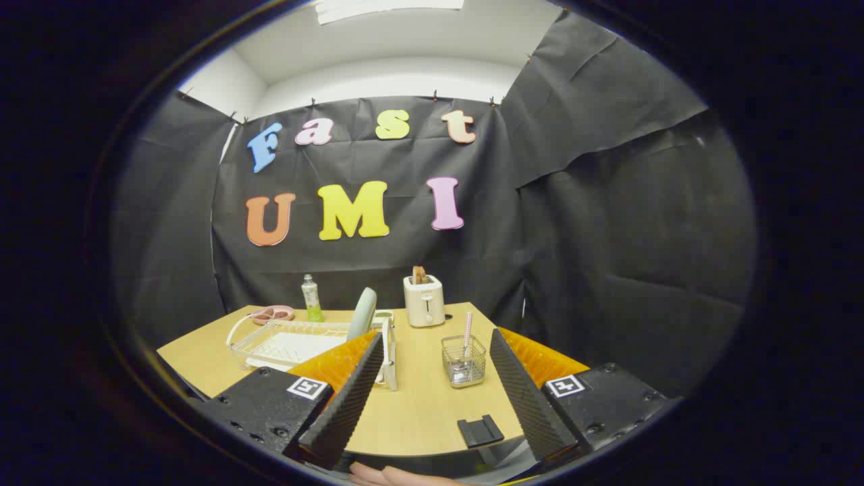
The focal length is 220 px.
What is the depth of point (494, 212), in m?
1.106
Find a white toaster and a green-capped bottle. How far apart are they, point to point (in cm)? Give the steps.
White toaster: at (424, 301), depth ≈ 70.5 cm
Green-capped bottle: at (311, 299), depth ≈ 70.6 cm
Offset across the image ≈ 43.6 cm
Depth offset = 70.6 − 70.5 = 0.1 cm
Distance = √(offset across the image² + depth offset²) = √(43.6² + 0.1²) = 43.6 cm
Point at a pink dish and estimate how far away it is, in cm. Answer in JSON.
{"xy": [273, 314], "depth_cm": 68.3}
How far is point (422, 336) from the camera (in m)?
0.620
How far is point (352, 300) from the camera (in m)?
0.984
